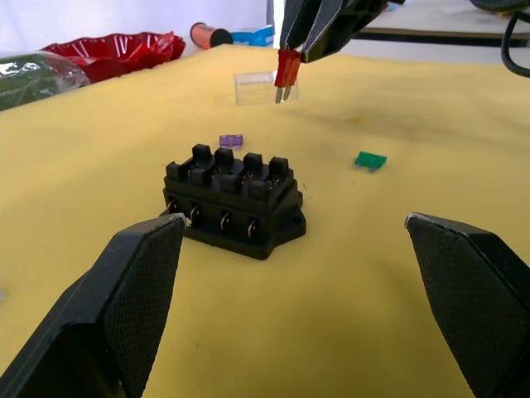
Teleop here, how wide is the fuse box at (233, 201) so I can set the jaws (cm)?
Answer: Just about 4.9cm.
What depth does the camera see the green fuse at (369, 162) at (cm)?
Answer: Roughly 22.5cm.
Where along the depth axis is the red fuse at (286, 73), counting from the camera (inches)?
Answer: Estimated at 5.1in.
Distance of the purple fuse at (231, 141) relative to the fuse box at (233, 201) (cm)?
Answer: Roughly 11.5cm.
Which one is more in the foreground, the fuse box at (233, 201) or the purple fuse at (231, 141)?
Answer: That's the fuse box.
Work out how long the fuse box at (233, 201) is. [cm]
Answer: I'd guess 7.6cm.
